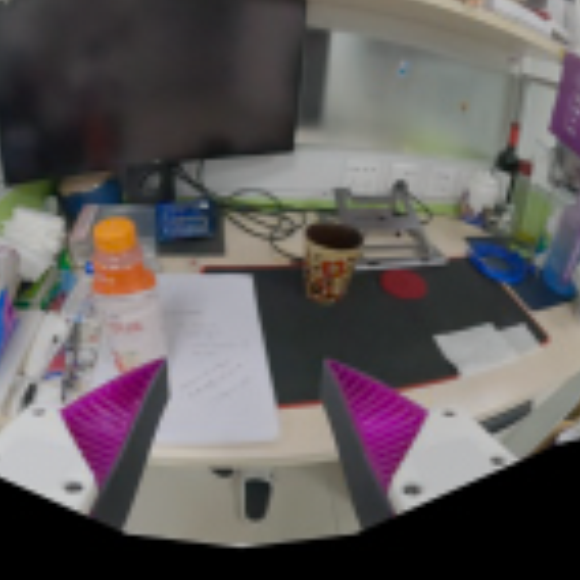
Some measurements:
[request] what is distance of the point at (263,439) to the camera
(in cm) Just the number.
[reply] 37.1
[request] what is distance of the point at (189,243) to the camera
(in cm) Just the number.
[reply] 65.9
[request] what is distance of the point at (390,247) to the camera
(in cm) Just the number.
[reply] 73.1
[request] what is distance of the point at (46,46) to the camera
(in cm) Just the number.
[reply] 36.2
